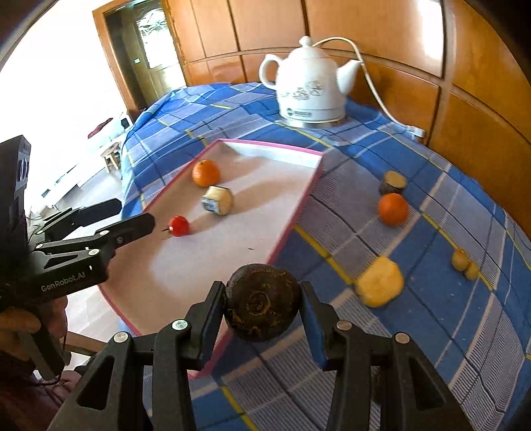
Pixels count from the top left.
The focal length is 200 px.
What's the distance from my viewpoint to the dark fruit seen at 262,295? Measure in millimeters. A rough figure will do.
~102 mm
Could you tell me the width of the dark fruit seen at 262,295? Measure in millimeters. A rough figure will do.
~40 mm
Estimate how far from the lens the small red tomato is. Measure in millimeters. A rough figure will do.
~226 mm
